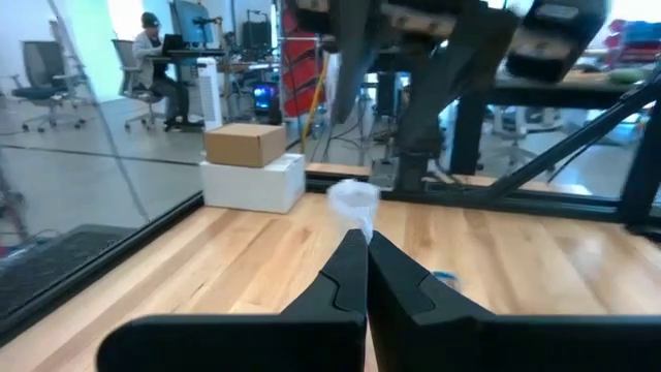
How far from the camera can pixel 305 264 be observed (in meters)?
0.442

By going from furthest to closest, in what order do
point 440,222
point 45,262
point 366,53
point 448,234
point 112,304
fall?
point 45,262
point 440,222
point 448,234
point 112,304
point 366,53

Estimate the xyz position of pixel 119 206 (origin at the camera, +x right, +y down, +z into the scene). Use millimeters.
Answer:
(-1526, 121, 2368)

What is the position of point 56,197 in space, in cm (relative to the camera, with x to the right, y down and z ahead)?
(-207.6, 6.5, 248.1)

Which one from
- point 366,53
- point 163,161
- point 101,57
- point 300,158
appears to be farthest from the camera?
point 101,57

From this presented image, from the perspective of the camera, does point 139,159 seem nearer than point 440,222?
No

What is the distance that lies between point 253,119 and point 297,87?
72.3 centimetres

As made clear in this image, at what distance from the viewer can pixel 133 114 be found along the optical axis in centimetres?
433.8

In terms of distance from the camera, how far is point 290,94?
3676 mm

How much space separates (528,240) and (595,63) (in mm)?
702

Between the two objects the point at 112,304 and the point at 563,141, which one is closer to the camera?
the point at 112,304

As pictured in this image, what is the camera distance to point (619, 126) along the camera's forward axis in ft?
1.648

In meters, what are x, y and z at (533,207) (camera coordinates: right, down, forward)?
(0.347, 0.031, 0.576)

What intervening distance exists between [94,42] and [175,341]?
5.373 meters

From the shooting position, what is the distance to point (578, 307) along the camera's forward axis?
0.369 meters

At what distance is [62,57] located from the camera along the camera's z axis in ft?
13.618

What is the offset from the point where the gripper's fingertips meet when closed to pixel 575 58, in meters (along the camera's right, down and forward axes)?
(0.124, -0.091, 0.073)

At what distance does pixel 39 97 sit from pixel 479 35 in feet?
17.843

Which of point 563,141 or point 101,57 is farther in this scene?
point 101,57

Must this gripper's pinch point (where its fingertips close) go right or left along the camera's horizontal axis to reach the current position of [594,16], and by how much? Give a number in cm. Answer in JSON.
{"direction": "right", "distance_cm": 11.8}

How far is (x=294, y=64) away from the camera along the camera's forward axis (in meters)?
3.560

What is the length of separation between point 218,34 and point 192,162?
1.609 meters

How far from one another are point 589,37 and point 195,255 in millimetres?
463

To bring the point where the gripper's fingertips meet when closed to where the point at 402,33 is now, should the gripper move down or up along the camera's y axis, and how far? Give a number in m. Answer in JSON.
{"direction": "up", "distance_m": 0.122}

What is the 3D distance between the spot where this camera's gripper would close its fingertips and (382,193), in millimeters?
529

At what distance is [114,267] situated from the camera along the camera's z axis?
1.402 feet

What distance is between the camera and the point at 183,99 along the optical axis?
3925mm
